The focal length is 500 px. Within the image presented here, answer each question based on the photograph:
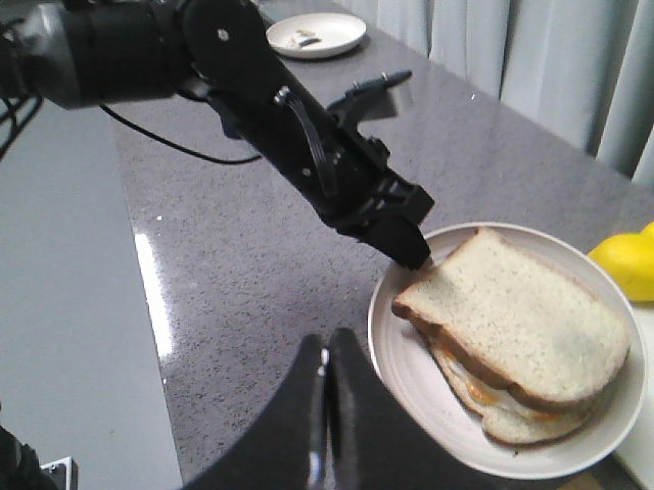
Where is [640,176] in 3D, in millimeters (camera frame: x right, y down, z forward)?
(433, -78, 696)

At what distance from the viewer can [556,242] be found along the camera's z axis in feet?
1.401

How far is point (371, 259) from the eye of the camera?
23.26 inches

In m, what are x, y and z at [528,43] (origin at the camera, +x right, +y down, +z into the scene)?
(0.327, -0.304, 0.811)

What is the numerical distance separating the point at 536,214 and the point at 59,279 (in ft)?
5.761

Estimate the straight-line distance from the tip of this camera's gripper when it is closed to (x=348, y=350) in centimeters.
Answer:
1.8

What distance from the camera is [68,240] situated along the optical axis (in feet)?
6.724

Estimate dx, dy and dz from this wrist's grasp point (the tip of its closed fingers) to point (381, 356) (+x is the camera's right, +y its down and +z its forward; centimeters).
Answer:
(4.3, 6.6, 28.1)

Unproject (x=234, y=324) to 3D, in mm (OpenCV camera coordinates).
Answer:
(-94, 95, 527)

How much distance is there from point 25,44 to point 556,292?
0.382m

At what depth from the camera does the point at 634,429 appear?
0.399m

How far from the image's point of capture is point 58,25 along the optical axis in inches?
10.17

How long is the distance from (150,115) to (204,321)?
0.539 m

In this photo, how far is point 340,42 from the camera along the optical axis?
1110 mm

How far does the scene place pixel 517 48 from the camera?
84.1cm

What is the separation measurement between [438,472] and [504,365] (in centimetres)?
32.1

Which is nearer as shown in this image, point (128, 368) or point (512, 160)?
point (512, 160)

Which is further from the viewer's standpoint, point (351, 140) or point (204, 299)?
point (204, 299)

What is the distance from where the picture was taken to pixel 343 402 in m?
0.084

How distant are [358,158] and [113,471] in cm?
125.1

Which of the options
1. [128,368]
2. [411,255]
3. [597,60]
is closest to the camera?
[411,255]

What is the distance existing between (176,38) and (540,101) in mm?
687

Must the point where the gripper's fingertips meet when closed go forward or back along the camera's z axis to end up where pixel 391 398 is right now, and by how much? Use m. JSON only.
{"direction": "back", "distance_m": 0.036}

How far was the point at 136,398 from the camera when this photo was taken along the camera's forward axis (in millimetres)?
1439

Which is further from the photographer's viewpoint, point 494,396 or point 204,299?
point 204,299

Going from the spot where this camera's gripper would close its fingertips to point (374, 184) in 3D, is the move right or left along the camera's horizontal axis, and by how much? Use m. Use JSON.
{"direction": "right", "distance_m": 0.033}

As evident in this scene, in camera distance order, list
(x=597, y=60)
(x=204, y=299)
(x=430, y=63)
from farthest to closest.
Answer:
(x=430, y=63) → (x=597, y=60) → (x=204, y=299)
